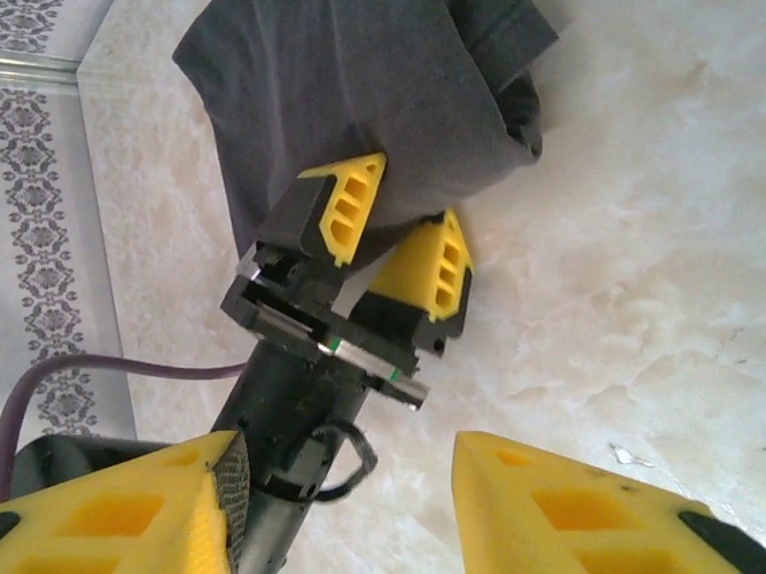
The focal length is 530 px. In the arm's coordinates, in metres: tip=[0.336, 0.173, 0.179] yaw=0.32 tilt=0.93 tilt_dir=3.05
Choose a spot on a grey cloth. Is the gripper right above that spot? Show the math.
Grey cloth: pixel (347, 44)
Spot straight below the gripper: (685, 315)
Gap right in the picture ≈ -0.132 m
Gap up in the picture ≈ 0.116 m
Picture right, in the arm's axes = (cos(yaw), sin(yaw)) = (cos(0.32), sin(0.32)) = (0.949, 0.315)
Picture up, in the arm's axes = (-sin(yaw), cos(yaw)) = (-0.315, 0.949)
Move = gap right * picture right + gap up * picture up = -0.132 * (0.949, 0.315) + 0.116 * (-0.315, 0.949) = (-0.162, 0.069) m
Target = tip + move = (0.336, 0.173) + (-0.162, 0.069) = (0.174, 0.242) m
Length of the move = sqrt((-0.162)^2 + 0.069^2) = 0.176 m
Lined up (within 0.02 m)? 0.176 >= 0.02, so no
